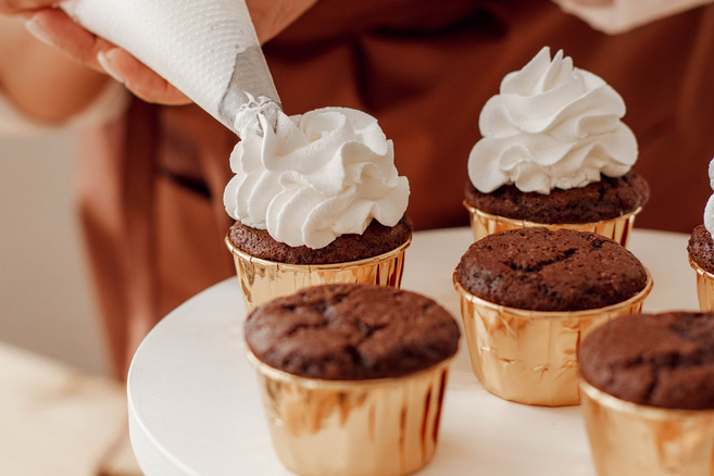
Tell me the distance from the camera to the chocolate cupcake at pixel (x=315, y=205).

49 centimeters

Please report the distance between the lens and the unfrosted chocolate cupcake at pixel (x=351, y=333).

42 centimeters

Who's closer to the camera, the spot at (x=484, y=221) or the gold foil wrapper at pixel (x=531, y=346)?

the gold foil wrapper at pixel (x=531, y=346)

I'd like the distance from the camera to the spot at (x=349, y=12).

62 centimeters

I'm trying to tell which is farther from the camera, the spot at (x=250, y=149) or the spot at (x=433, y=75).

the spot at (x=433, y=75)

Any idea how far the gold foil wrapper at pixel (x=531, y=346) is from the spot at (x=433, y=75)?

21 centimeters

